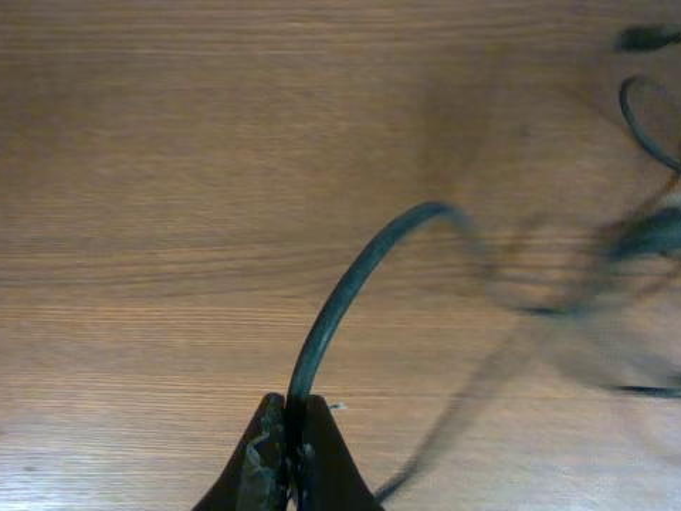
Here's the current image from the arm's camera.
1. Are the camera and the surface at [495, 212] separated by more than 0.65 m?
No
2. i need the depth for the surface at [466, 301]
Approximately 0.300 m
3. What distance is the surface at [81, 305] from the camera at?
Approximately 0.293 m
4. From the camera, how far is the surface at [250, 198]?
Approximately 0.305 m
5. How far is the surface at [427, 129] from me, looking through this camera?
Approximately 0.314 m
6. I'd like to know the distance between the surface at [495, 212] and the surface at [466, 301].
Approximately 0.062 m
